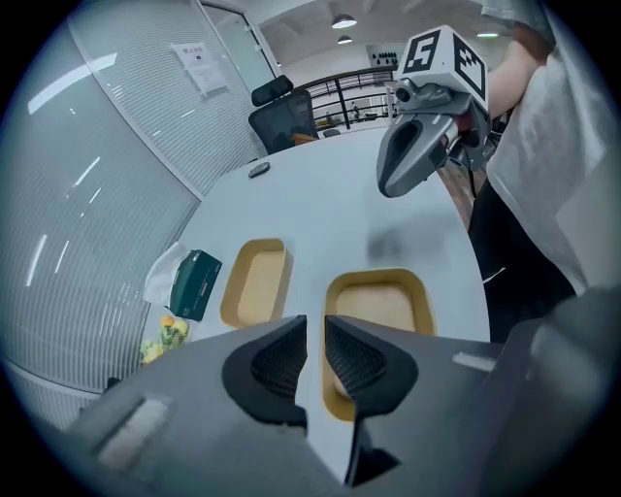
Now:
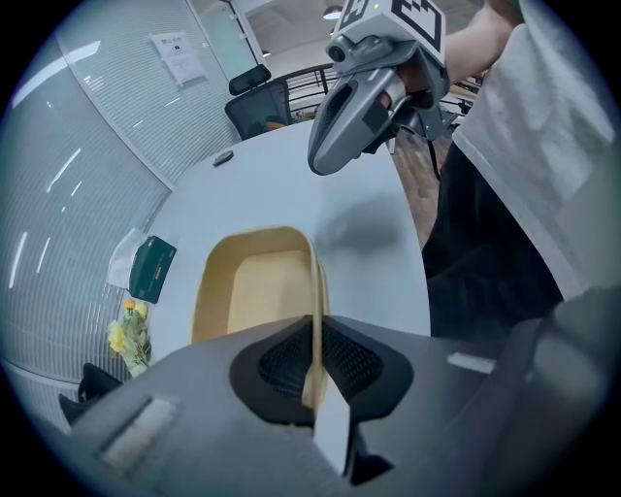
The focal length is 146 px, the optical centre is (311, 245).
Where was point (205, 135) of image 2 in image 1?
[230, 145]
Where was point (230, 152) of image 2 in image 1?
[267, 164]
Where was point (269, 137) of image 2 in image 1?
[304, 150]
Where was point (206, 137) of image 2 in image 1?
[231, 147]
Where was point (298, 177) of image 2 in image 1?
[354, 194]
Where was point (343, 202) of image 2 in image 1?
[407, 222]
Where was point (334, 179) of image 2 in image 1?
[392, 198]
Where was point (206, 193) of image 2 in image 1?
[247, 205]
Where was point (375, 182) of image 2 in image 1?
[430, 202]
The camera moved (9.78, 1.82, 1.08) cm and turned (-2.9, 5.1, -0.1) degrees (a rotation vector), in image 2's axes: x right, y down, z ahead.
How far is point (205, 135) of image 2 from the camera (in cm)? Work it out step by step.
Match in image 1: (230, 145)
Lens distortion: too large to triangulate
Depth by eye ~ 72.7 cm
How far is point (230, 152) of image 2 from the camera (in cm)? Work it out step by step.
Match in image 1: (267, 164)
Lens distortion: too large to triangulate
Depth by eye ~ 47.4 cm
